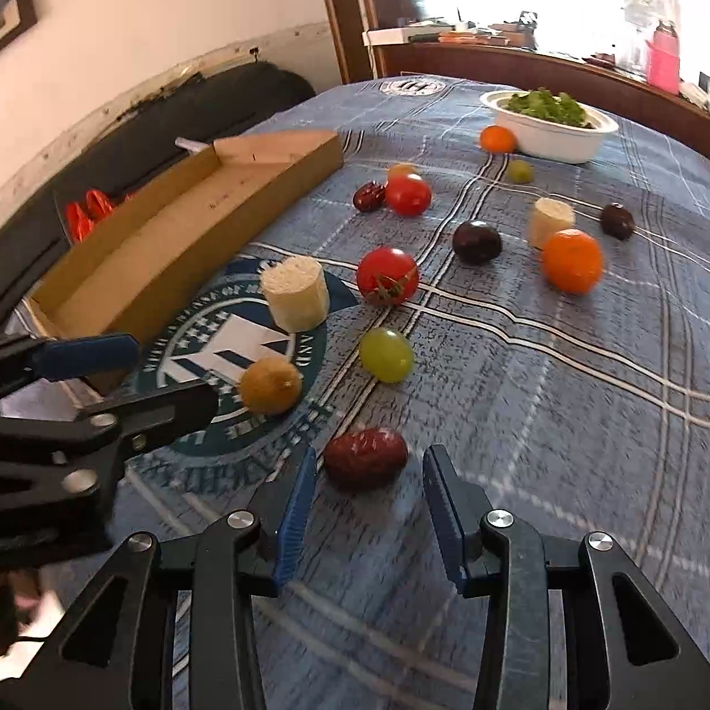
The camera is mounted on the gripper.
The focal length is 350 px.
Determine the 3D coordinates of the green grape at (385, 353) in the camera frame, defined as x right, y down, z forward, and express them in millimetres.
7, -4, 148

